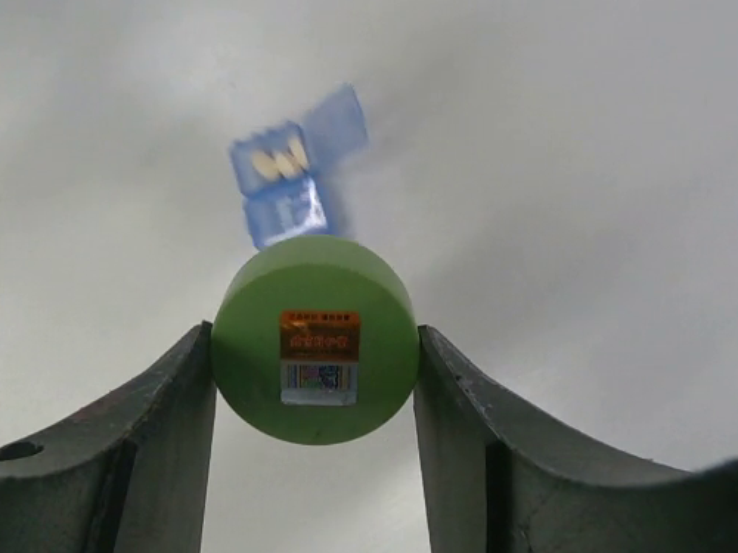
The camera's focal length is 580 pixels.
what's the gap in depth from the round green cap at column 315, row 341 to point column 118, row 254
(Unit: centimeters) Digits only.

18.5

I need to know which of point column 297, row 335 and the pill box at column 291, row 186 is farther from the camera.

pill box at column 291, row 186

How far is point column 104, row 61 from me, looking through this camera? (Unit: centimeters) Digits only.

31.5

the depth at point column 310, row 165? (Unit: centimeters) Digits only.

28.3

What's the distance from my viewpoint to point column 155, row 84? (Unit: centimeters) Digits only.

31.1

